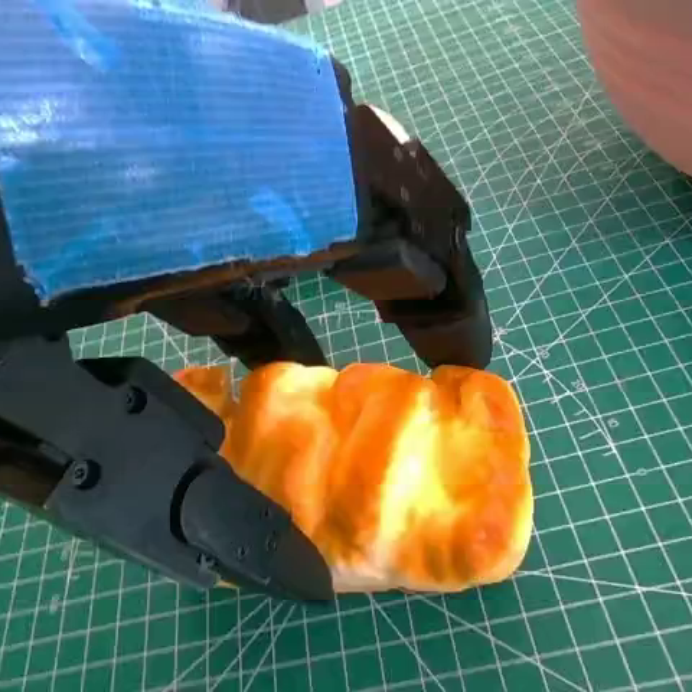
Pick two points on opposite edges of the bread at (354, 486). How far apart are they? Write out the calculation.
True size ≈ 5.4 cm
Endpoints: (353, 365), (356, 590)
Size in the image = √((356 − 353)² + (590 − 365)²) = 225 px
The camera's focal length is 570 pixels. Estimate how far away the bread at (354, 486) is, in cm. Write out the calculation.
Depth = focal length × true size ÷ size in the image = 570 × 5.4 ÷ 225 = 13.7 cm
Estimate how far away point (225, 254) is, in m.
0.07
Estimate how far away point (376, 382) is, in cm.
14.2
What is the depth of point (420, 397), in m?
0.14
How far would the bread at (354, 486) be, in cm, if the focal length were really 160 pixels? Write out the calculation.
Depth = focal length × true size ÷ size in the image = 160 × 5.4 ÷ 225 = 3.8 cm
